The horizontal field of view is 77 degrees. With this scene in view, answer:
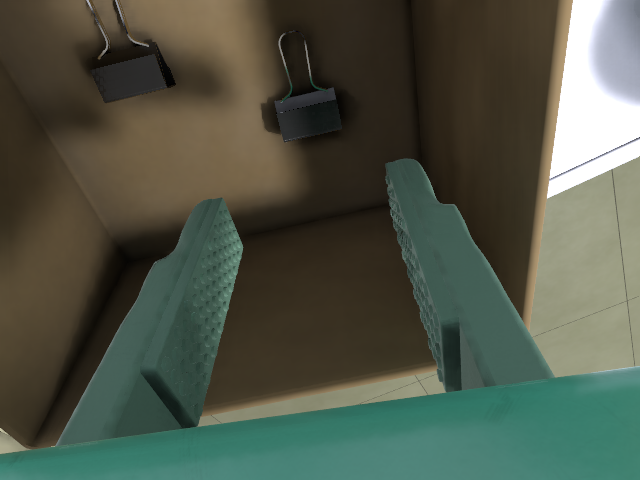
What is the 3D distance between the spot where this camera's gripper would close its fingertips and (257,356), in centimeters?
8.1

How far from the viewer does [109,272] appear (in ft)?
0.81

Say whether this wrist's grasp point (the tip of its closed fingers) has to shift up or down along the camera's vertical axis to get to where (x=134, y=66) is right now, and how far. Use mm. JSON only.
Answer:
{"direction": "up", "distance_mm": 66}

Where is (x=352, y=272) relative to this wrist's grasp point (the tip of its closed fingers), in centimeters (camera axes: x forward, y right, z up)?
(6.8, 2.1, -3.3)

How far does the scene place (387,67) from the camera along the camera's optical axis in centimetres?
21.2

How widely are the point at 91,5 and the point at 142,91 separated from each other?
0.135ft

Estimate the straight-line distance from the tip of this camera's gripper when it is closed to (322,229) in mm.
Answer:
108

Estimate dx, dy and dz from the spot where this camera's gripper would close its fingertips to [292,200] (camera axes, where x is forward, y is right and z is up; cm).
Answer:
(10.8, -1.4, 0.9)

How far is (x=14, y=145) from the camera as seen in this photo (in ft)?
0.63

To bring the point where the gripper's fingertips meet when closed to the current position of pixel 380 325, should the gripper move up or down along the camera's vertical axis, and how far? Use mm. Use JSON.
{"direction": "down", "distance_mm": 55}

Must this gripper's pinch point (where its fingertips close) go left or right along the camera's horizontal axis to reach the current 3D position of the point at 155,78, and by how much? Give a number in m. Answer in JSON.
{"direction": "left", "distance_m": 0.075}

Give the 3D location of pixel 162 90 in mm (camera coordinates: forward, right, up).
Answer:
(210, -83, 79)

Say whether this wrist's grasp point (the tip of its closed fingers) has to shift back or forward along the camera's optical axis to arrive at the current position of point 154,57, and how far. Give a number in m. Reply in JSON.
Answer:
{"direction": "forward", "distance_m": 0.043}

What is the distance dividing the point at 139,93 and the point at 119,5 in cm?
3.8

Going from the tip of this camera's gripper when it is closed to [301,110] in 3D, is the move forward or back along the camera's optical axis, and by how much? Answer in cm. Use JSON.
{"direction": "forward", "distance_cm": 6.2}

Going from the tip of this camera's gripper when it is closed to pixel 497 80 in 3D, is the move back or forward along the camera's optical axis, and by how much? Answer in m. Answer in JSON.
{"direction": "back", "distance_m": 0.021}

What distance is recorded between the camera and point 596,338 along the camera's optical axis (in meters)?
1.53

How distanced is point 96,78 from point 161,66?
1.22 inches

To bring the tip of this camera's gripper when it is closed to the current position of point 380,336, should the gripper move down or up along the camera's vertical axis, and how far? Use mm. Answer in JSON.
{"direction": "down", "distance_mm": 58}

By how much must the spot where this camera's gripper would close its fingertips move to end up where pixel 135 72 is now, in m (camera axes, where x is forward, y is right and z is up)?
(0.045, -0.084, 0.064)
